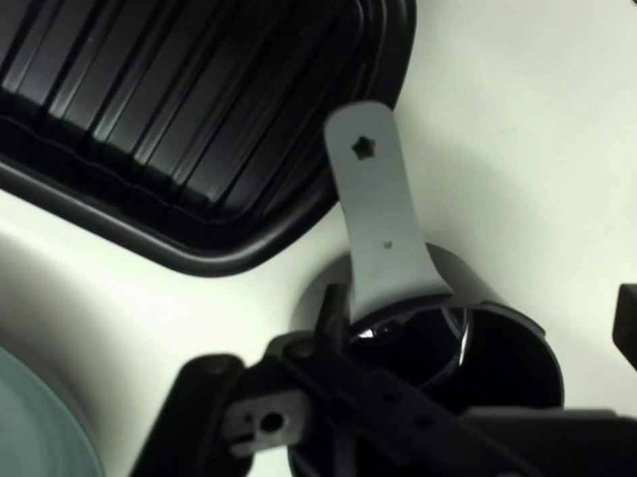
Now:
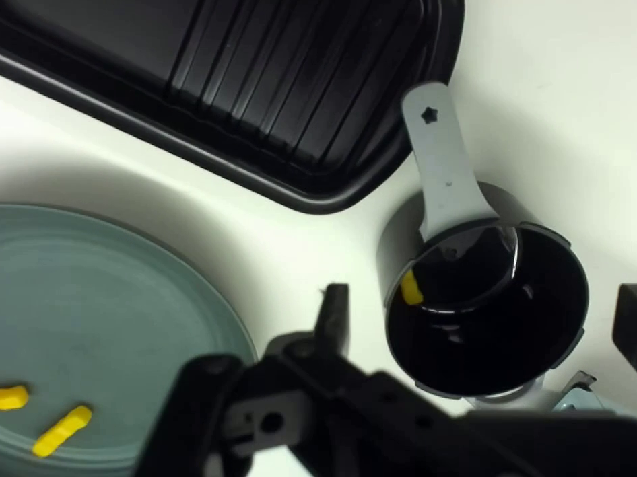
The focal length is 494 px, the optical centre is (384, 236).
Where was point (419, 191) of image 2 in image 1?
[345, 255]
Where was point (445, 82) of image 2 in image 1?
[388, 106]
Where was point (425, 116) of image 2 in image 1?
[357, 148]
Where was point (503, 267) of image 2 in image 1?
[452, 353]
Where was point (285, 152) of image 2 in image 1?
[169, 191]
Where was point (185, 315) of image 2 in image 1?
[8, 414]
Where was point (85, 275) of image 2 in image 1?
out of view
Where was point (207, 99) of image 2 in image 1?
[55, 111]
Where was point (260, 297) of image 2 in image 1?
[125, 389]
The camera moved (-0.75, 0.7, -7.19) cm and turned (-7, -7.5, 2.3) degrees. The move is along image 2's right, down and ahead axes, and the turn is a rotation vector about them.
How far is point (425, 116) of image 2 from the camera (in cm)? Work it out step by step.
In image 1: (357, 148)
Lens distortion: small
Without the rotation = (357, 148) rotated by (7, 7.5, -2.3) degrees = (417, 84)
Shift in y = 84 − 116 = -32 px
Pixels from centre = 84 − 236 = -152 px
Depth = (focal length × move down − pixels from centre × move ahead) / shift = (494 × 0.7 − (-152) × (-7.19)) / (-32) = (345.8 − 1092.88) / (-32) = -747.08 / (-32) = 23.3 cm
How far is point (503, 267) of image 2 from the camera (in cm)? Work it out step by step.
In image 1: (452, 353)
Lens distortion: small
Without the rotation = (452, 353) rotated by (7, 7.5, -2.3) degrees = (521, 289)
Shift in y = 289 − 267 = 22 px
Pixels from centre = 289 − 236 = 53 px
Depth = (focal length × move down − pixels from centre × move ahead) / shift = (494 × 0.7 − 53 × (-7.19)) / 22 = (345.8 − (-381.07)) / 22 = 726.87 / 22 = 33.0 cm
